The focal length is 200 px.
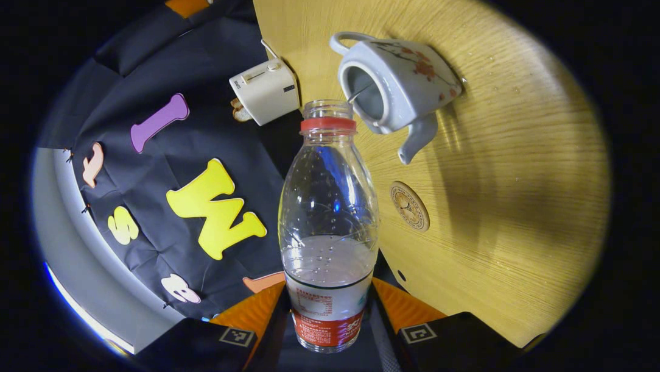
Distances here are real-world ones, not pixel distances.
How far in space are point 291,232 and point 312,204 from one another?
0.02 meters

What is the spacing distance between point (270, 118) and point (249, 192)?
0.930ft

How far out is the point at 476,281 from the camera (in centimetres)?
19.0

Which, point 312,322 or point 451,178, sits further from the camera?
point 451,178

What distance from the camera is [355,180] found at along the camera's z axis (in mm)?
97

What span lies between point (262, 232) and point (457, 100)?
0.66 metres

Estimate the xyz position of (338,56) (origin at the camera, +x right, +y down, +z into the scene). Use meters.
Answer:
(0.012, -0.220, 0.230)

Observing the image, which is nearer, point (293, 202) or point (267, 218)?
point (293, 202)

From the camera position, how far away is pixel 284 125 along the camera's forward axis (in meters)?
0.62

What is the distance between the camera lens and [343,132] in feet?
0.32

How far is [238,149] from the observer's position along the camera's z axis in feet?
1.96

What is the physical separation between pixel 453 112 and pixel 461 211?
0.12 m

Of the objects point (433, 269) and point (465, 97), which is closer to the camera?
point (465, 97)

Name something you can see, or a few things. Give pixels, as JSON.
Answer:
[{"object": "open white porcelain teapot", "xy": [394, 87]}]

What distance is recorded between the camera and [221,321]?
0.07m

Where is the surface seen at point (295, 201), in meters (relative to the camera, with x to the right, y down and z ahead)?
(-0.017, 0.009, 0.094)

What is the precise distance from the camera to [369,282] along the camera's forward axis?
0.343 ft

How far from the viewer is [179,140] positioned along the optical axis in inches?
22.07
